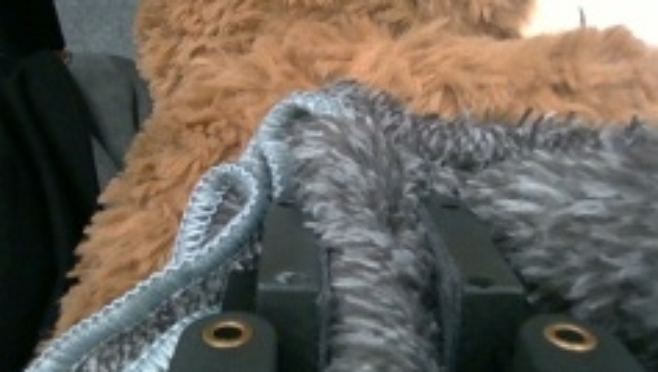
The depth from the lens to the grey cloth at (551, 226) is 3.8 in.
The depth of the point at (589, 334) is 2.8 in.
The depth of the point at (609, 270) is 3.6 in.
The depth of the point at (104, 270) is 6.0 in.
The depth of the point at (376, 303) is 3.3 in.
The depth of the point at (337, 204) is 3.9 in.
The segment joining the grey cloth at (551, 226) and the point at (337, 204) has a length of 1.3 in.
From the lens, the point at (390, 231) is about 3.9 in away.
